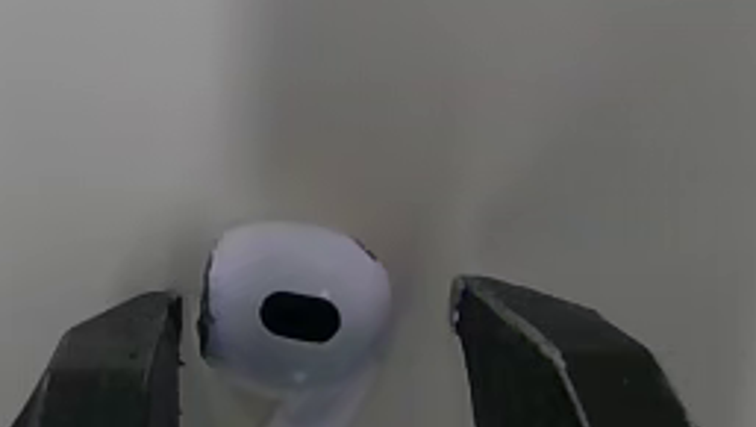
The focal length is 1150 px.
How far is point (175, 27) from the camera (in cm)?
9.4
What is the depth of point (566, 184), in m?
0.098
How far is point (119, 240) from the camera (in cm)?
10.0
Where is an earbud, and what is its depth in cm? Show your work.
Pixel: (298, 298)
Endpoints: (209, 363), (365, 389)
Size in pixels = √((365 - 209)² + (389 - 363)²) = 158 px
Actual size ≈ 1.3 cm
Distance from the camera = focal length × actual size / size in pixels = 1150 × 1.3 / 158 = 9.5 cm
